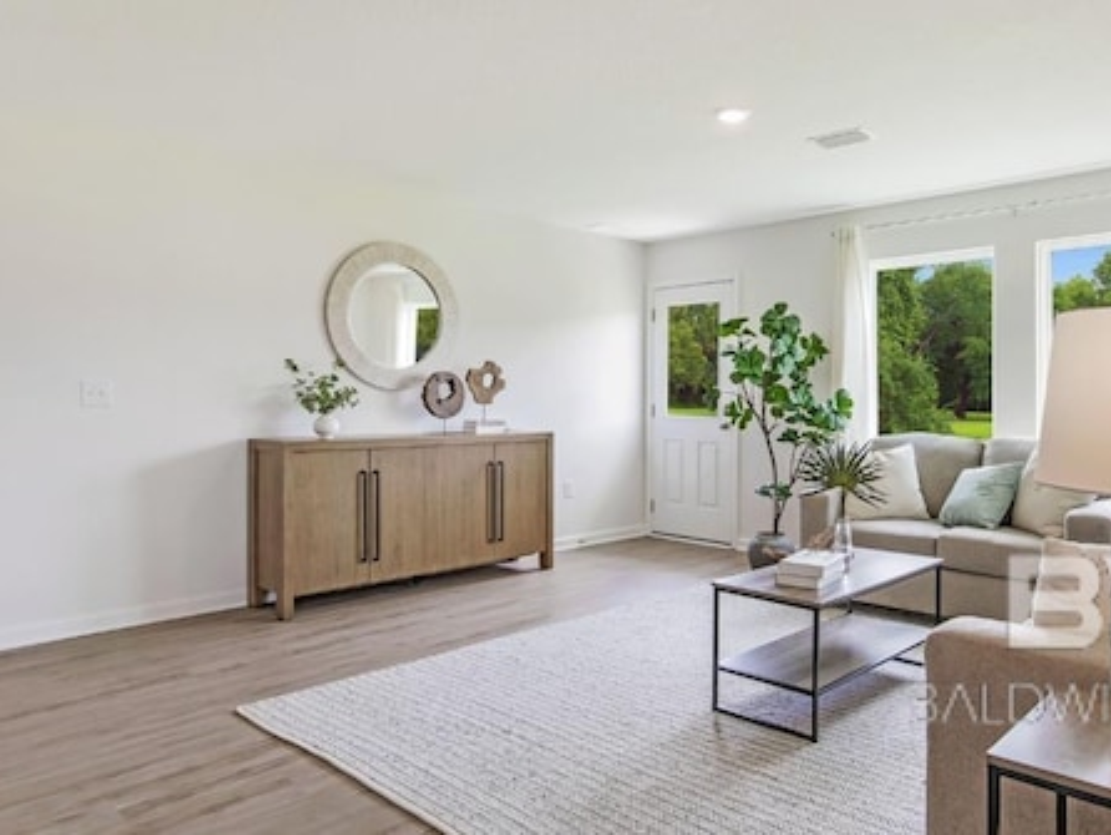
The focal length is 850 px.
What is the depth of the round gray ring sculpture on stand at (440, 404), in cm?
527.7
